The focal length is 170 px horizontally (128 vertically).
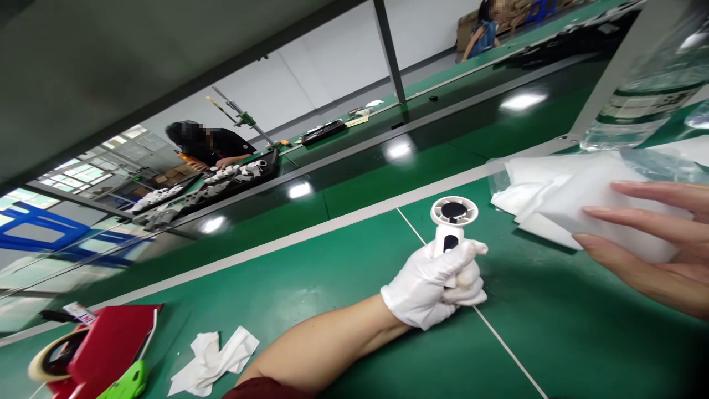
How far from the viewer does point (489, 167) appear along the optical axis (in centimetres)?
35.4

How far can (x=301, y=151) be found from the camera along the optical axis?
1033 mm

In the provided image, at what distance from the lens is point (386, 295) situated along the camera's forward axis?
18.1cm

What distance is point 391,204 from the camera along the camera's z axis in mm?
385

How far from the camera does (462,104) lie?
0.615 meters

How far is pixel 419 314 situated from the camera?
0.534ft

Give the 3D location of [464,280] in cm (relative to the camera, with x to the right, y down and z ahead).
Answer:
(10.6, 9.9, 15.9)

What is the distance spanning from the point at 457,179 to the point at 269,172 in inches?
30.93

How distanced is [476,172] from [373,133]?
0.737 meters

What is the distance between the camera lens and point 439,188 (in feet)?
1.205

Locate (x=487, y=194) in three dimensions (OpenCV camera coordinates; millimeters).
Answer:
(248, -11, 313)

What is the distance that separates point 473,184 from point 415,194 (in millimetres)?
110

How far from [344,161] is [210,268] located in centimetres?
117.5

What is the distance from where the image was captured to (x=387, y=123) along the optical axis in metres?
0.944

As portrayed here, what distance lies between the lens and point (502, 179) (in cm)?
32.4

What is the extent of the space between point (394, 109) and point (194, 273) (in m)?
1.213

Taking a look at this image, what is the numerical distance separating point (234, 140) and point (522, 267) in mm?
1794

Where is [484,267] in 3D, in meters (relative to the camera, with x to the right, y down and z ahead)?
(0.183, 0.121, 0.234)
